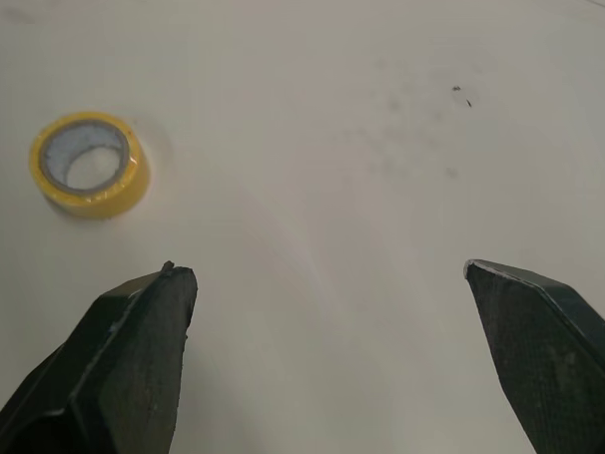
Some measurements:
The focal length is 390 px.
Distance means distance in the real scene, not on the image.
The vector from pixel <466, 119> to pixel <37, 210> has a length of 21 cm.
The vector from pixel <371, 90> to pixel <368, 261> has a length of 9 cm.
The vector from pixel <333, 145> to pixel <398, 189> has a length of 4 cm.
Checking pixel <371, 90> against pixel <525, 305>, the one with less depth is pixel <525, 305>.
